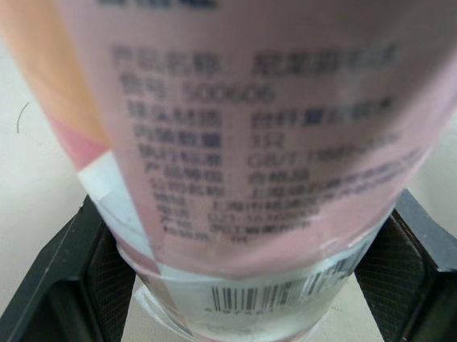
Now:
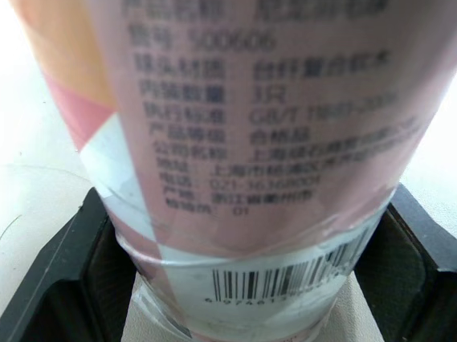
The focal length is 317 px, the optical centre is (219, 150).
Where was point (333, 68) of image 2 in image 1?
moved
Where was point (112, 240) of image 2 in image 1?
on the gripper
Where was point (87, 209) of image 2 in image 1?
on the gripper
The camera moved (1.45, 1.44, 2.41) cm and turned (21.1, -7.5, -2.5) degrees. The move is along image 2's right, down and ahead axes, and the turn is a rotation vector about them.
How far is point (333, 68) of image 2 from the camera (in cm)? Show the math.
In image 1: it moved, so can't triangulate
Depth by eye ≈ 3.9 cm
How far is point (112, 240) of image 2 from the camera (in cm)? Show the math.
In image 1: it moves with the camera, so can't triangulate
Depth by eye ≈ 6.5 cm
